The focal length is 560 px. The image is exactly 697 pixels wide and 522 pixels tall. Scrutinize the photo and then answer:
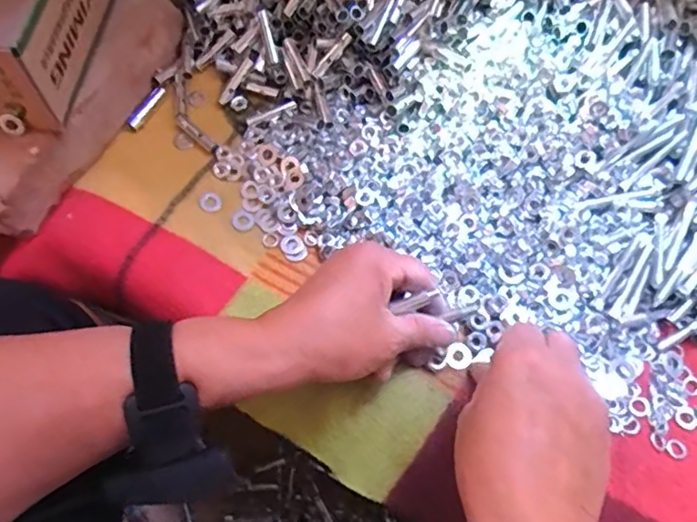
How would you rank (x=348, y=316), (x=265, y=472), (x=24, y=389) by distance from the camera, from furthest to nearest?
(x=265, y=472)
(x=348, y=316)
(x=24, y=389)

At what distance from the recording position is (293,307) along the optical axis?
0.323 m

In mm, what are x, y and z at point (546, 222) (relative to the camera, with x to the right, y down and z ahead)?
(136, -27, 388)

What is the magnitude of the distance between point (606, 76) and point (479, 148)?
98mm

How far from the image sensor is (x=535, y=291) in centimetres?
38.2

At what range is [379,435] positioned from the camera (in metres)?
0.358

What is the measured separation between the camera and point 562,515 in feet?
0.843

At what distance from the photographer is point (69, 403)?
0.270 m

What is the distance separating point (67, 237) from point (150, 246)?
62mm

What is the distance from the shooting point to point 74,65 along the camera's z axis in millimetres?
398

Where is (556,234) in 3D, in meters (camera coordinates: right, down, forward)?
(0.142, -0.018, 0.383)

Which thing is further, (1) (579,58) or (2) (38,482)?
(1) (579,58)

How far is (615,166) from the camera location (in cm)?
39.5

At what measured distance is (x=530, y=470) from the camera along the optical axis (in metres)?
0.265

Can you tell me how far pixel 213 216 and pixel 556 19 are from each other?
0.970 feet

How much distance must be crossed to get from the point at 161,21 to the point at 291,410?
1.060ft

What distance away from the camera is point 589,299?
379 millimetres

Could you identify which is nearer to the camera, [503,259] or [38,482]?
[38,482]

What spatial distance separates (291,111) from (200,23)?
108mm

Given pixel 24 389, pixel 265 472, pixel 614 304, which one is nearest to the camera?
pixel 24 389

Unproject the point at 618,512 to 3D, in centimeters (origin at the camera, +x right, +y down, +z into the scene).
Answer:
(15.9, 14.8, 33.1)

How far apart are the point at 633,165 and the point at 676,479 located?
209 mm

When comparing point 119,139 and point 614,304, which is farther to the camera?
point 119,139
